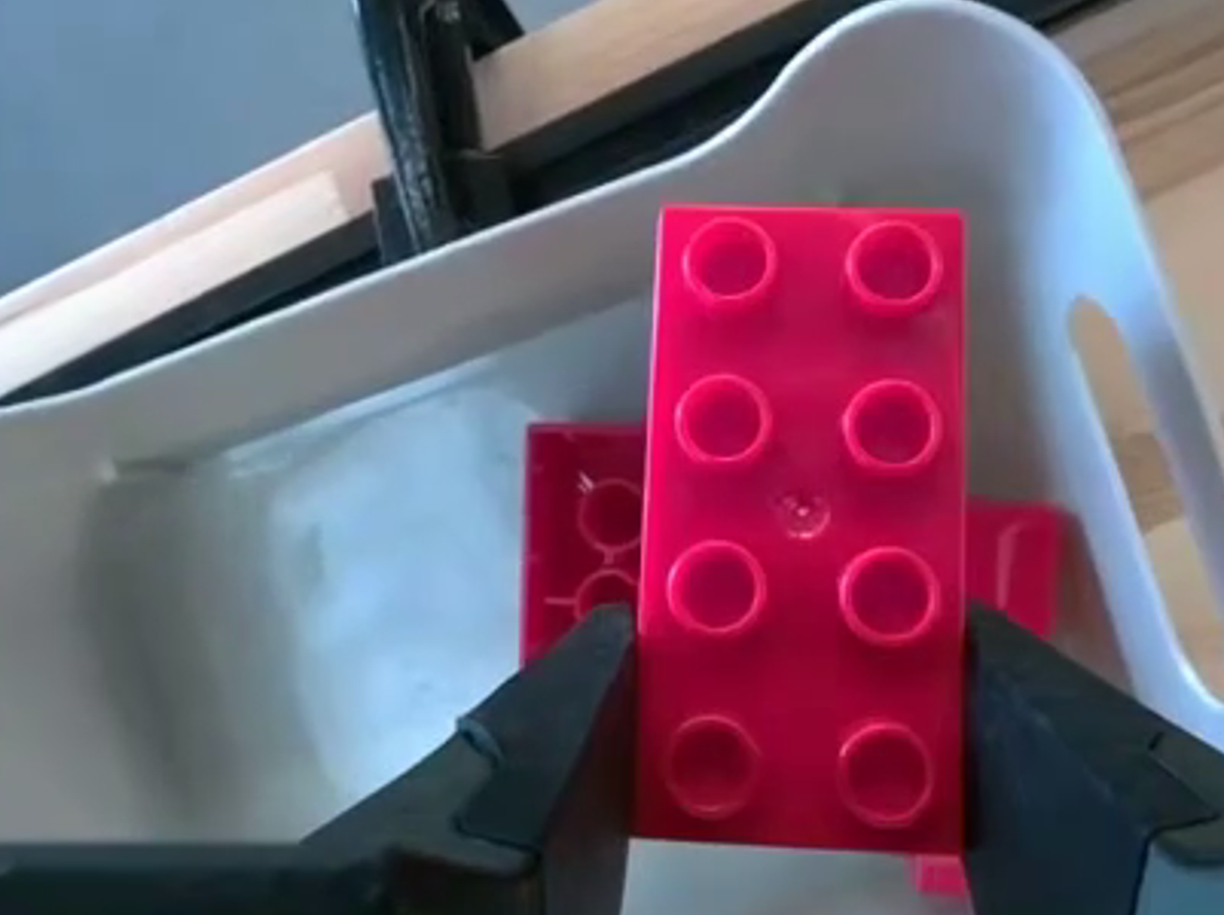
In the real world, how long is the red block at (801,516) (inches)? It measures roughly 2.4 in.
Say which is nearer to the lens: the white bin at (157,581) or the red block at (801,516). The red block is closer to the camera.
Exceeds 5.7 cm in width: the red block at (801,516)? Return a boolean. False
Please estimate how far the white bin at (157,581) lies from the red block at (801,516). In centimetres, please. Approximately 16.8 cm.
